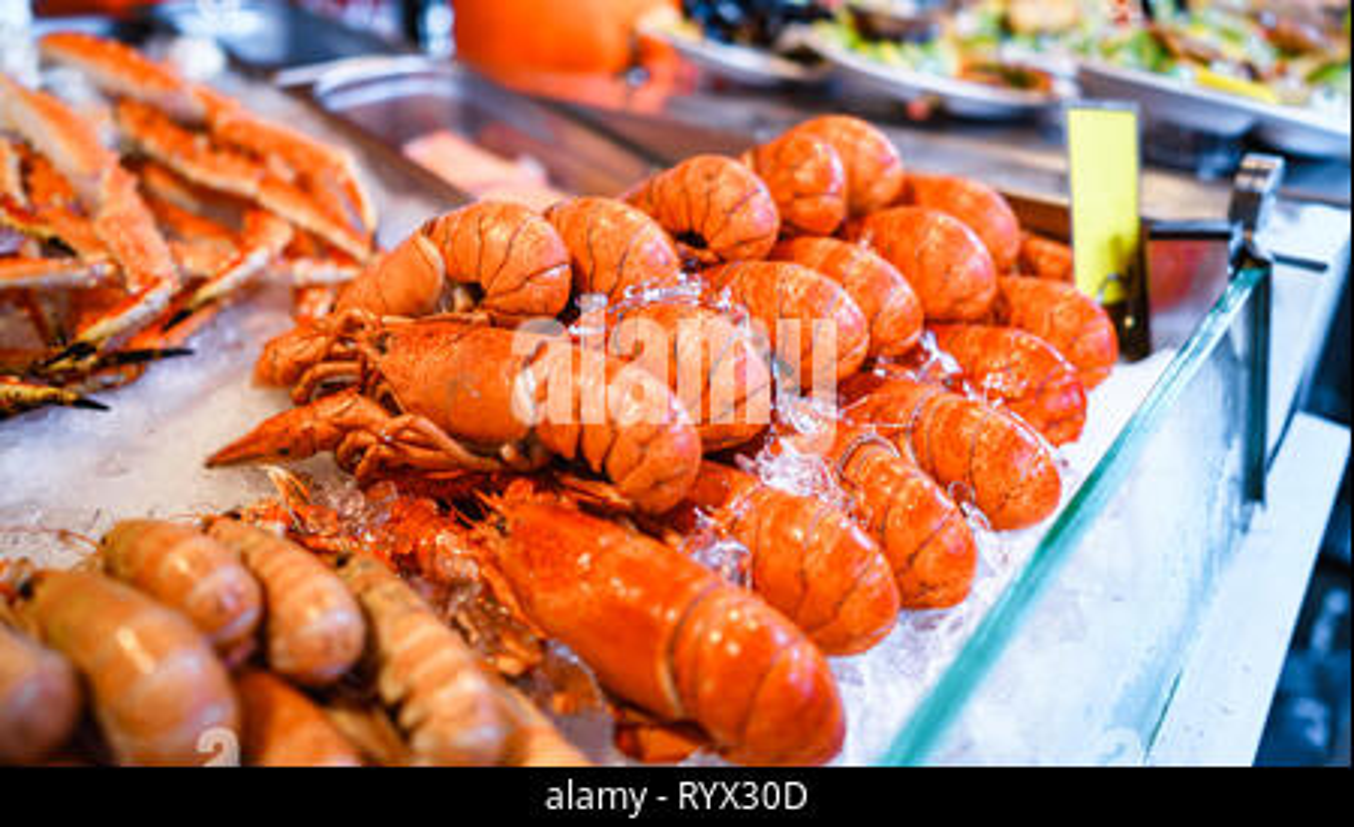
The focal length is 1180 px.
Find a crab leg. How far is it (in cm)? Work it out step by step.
Position in the image: (233, 175)
Edge pixels: (118, 112), (368, 248)
Size in pixels = √((368 − 118)² + (248 − 112)²) = 285 px
Real size ≈ 16.8 cm
Depth = focal length × real size / size in pixels = 1180 × 16.8 / 285 = 69.6 cm
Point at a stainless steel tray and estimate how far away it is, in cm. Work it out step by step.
Position in the image: (473, 118)
Edge pixels: (323, 73), (648, 172)
Size in pixels = √((648 − 323)² + (172 − 73)²) = 340 px
Real size ≈ 26.7 cm
Depth = focal length × real size / size in pixels = 1180 × 26.7 / 340 = 92.7 cm
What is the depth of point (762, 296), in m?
0.502
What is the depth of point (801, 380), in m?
0.498
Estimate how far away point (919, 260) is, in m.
0.552
